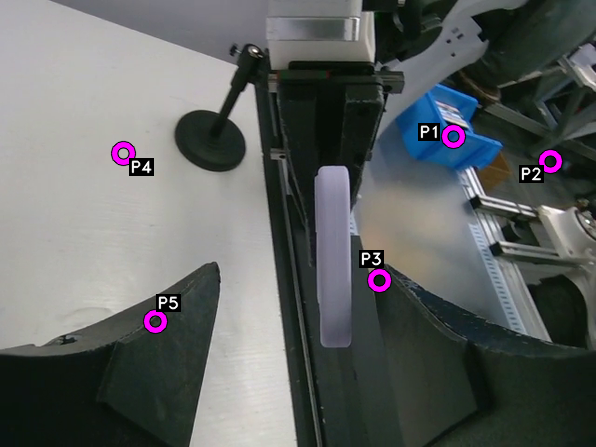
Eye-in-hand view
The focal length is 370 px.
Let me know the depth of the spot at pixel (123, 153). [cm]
~49.0 cm.
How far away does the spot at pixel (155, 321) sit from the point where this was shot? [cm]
~8.7 cm.
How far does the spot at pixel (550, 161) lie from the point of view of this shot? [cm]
~412.3 cm.
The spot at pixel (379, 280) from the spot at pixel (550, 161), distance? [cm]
~494.4 cm.
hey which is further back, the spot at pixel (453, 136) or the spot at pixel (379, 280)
The spot at pixel (453, 136).
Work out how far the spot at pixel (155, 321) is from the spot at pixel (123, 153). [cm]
~46.8 cm.
